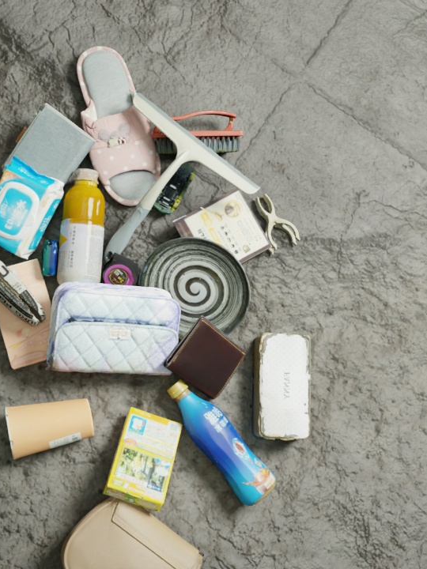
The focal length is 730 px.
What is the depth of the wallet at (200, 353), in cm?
112.5
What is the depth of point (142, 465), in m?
1.07
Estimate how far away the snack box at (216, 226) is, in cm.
117.9
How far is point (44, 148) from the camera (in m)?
1.14
